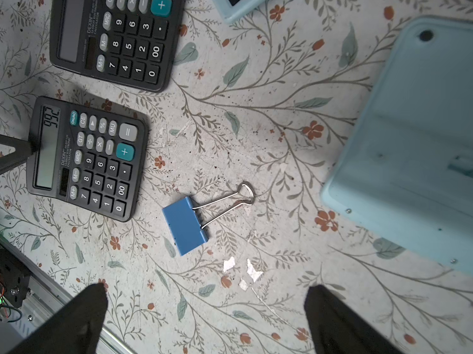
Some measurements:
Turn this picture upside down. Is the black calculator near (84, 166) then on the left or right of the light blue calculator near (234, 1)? right
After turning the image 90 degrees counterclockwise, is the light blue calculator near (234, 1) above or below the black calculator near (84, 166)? above
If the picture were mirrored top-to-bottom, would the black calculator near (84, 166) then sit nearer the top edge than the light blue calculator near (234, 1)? yes
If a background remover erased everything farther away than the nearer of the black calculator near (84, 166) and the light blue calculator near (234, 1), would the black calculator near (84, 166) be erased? yes
